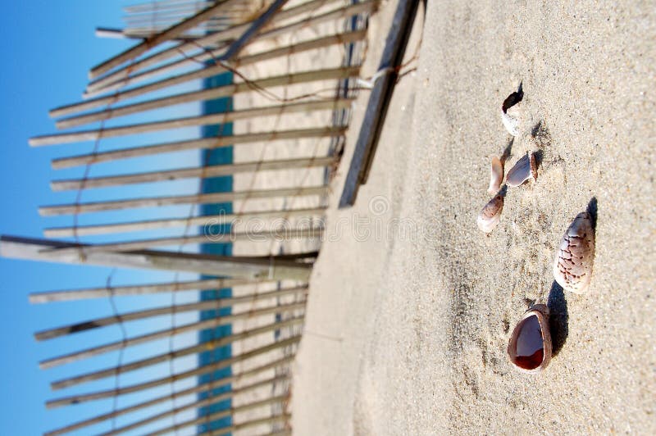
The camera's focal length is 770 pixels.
Along the camera's viewing axis, pixel (627,313) is thirty-one centimetres out.
Straight-line distance, pixel (629,121) to the seashell near (576,255): six centimetres.
Of pixel (462,291) and pixel (636,365), the one farther from the camera is pixel (462,291).
Seen from the camera, the seashell near (576,255) lies at a depth of thirty-three centimetres.
The segment joining pixel (462,291) and pixel (636,365) has a length of thirteen centimetres.
The camera is separated from pixel (629,121) by thirty-three centimetres.
